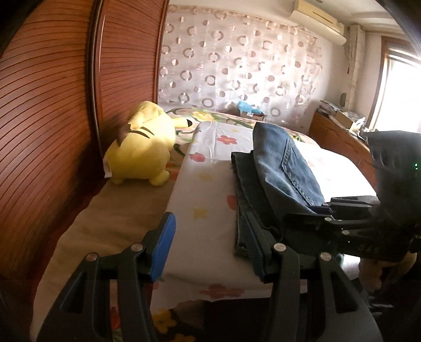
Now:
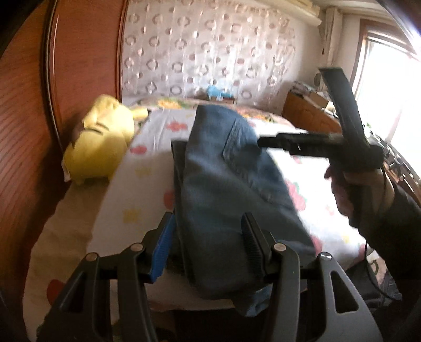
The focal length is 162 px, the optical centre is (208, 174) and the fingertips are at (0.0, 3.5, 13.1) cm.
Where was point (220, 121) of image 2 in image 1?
[277, 137]
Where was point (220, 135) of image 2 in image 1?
[279, 150]
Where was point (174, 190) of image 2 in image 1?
[237, 194]
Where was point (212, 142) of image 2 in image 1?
[274, 155]
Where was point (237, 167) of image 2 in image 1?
[292, 178]
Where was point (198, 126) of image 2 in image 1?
[262, 141]
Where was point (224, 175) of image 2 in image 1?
[285, 183]
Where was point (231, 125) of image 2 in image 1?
[285, 142]
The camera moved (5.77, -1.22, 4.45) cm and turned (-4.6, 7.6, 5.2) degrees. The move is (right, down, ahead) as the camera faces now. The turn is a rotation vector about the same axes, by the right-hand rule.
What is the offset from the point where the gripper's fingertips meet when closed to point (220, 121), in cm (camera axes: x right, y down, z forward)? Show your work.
Match in image 1: (277, 137)
Lens distortion: too large to triangulate
Depth ≈ 20.0 cm
Right of the camera ≈ 1.4 cm
Down from the camera ≈ -6.9 cm
Offset = (right, down, depth) - fingertips = (1.4, -6.9, 20.0) - (0.0, 3.5, 13.1) = (1.4, -10.4, 6.9) cm
Between the fingers? no
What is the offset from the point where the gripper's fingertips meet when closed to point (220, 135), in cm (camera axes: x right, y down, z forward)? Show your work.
Match in image 1: (279, 150)
Lens distortion: too large to triangulate
Depth ≈ 18.7 cm
Right of the camera = (x - centre x) * depth / focal length = (220 - 208) * 18.7 / 162 = 1.4 cm
Down from the camera = (y - centre y) * depth / focal length = (135 - 174) * 18.7 / 162 = -4.5 cm
Offset = (right, down, depth) - fingertips = (1.4, -4.5, 18.7) - (0.0, 3.5, 13.1) = (1.4, -8.0, 5.6) cm
Between the fingers? no
